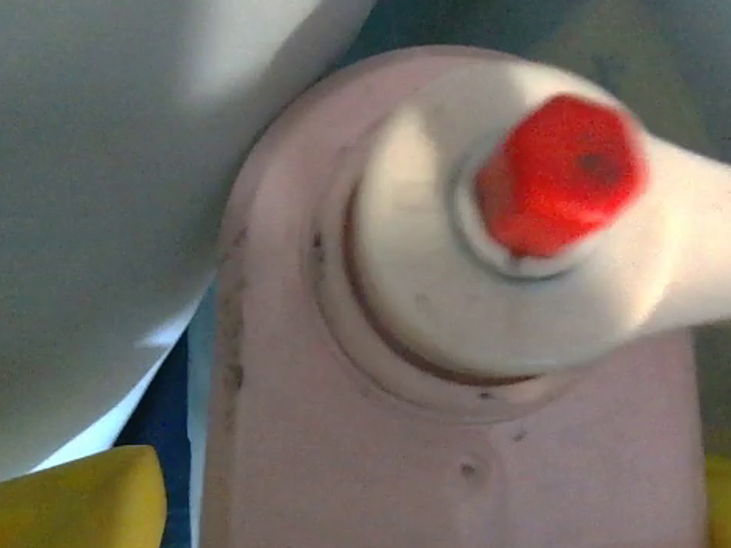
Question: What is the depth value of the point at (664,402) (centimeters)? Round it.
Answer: I'd estimate 7 cm.

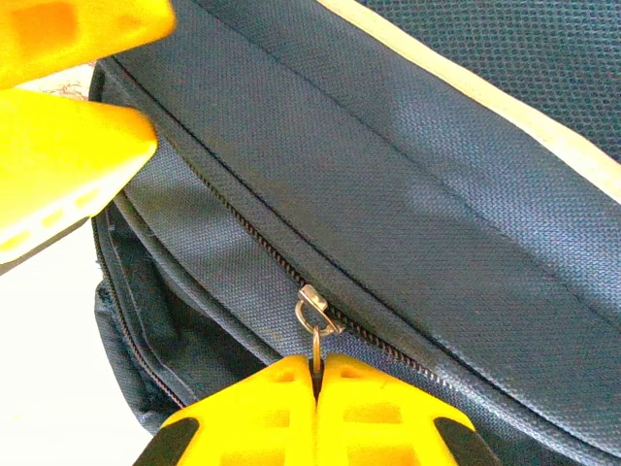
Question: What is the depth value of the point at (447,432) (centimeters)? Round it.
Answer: I'd estimate 6 cm.

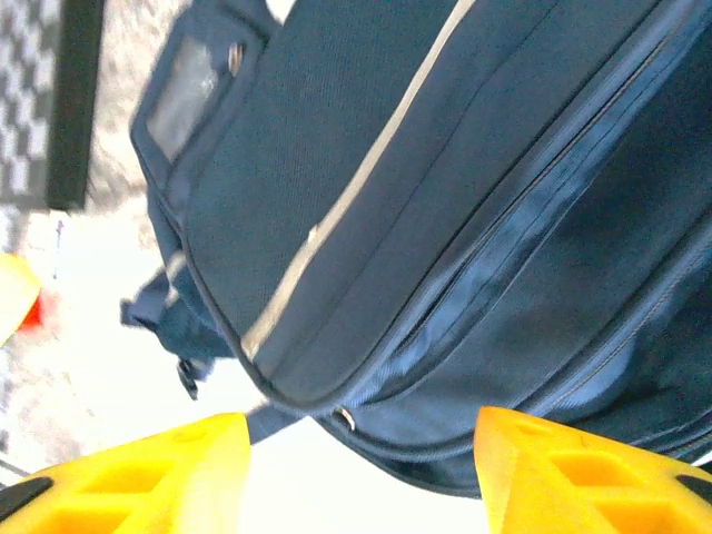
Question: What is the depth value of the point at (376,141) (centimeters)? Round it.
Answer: I'd estimate 16 cm.

